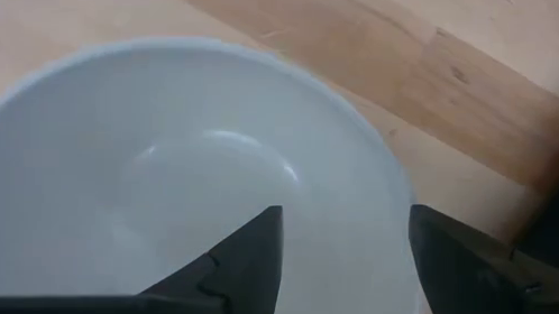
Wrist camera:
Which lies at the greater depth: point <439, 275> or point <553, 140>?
point <553, 140>
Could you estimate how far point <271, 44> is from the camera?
7in
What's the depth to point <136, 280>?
8in
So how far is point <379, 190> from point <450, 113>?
2in
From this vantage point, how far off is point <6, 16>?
7in
